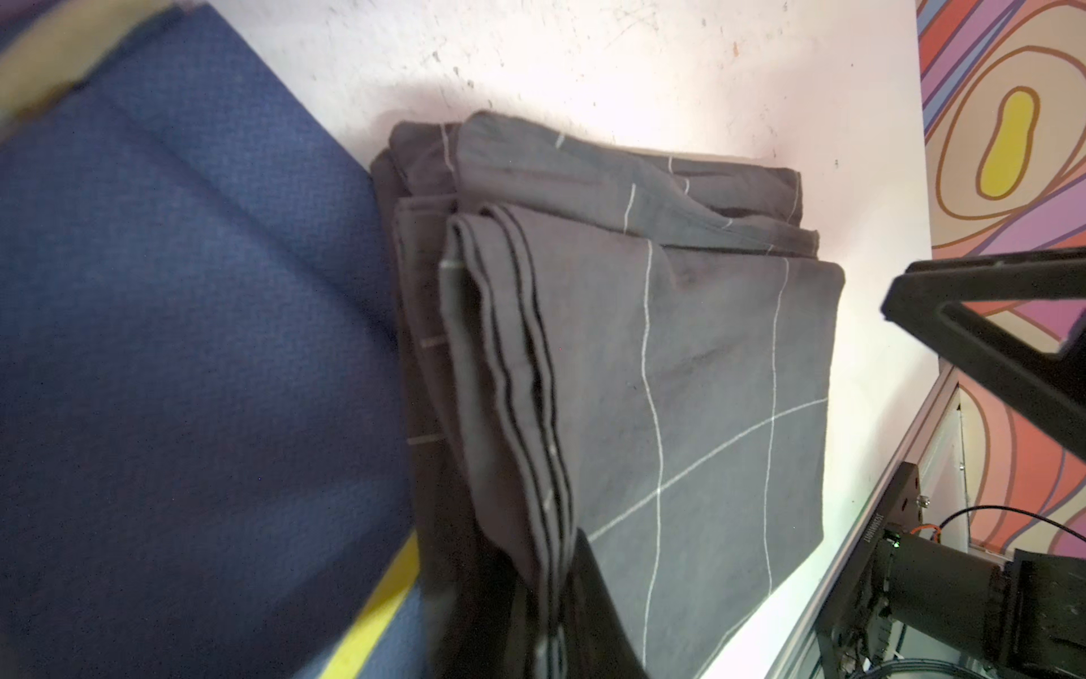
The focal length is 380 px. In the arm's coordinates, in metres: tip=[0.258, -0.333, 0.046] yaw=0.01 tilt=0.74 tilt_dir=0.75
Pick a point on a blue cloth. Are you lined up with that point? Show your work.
Blue cloth: at (205, 503)
Spot straight below the gripper: (493, 506)
Error right in the image ≈ -0.068 m
Error up in the image ≈ 0.017 m
Image right, in the arm's axes = (cos(yaw), sin(yaw)) = (cos(0.01), sin(0.01)) = (1.000, 0.010)
Image up, in the arm's axes = (-sin(yaw), cos(yaw)) = (-0.010, 1.000)
Move = error right × image right + error up × image up = -0.068 × (1.000, 0.010) + 0.017 × (-0.010, 1.000) = (-0.068, 0.016) m
New position = tip + move = (0.258, -0.333) + (-0.068, 0.016) = (0.190, -0.317) m
Length of the move = √((-0.068)² + 0.016²) = 0.070 m
Lined up (within 0.02 m)? 0.070 ≥ 0.02, so no
